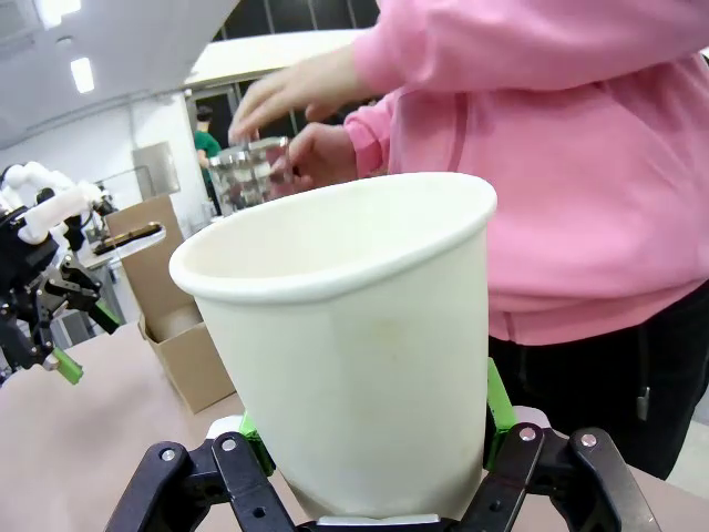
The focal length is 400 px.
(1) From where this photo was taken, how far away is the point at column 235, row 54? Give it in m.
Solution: 5.336 m
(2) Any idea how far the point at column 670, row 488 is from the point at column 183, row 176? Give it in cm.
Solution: 626.7 cm
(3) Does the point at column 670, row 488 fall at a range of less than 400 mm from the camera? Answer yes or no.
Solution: yes
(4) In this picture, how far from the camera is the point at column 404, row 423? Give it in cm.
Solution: 8.6 cm
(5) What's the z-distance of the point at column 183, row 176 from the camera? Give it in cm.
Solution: 555.8 cm
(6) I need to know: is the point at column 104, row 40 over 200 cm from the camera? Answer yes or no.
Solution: yes
